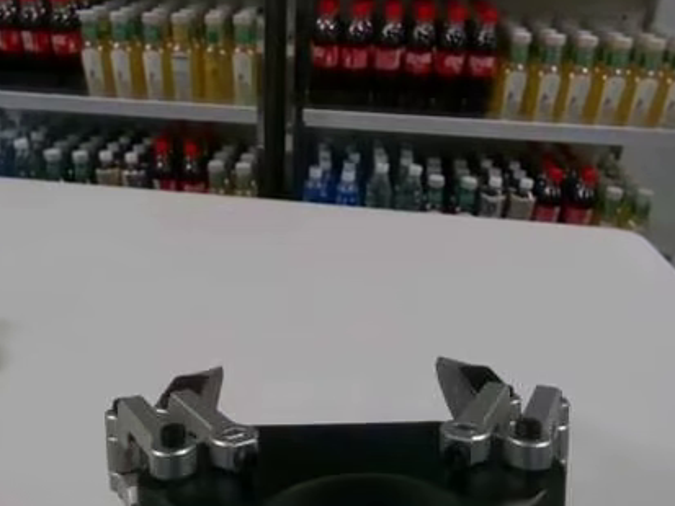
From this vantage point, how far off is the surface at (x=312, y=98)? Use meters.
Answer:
1.28 m
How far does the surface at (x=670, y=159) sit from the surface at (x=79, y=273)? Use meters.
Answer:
1.36 m
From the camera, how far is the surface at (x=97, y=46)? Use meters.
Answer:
1.26 m
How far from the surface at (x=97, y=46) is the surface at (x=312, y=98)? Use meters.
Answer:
0.52 m
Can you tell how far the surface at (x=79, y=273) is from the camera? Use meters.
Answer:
0.47 m
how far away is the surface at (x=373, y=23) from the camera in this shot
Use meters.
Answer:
1.24 m
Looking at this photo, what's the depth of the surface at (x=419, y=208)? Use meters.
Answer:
1.38 m
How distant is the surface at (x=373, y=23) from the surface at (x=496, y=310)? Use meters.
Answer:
0.97 m
